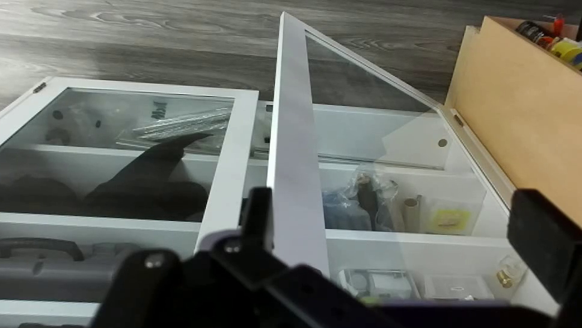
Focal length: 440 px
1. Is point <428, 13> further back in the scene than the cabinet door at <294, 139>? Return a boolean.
true
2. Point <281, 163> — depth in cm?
52.9
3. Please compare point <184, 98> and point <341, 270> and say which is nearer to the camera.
point <341, 270>
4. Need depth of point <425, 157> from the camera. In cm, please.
142.8
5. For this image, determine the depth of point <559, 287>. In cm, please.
12.8
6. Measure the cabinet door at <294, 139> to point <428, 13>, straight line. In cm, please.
96.0
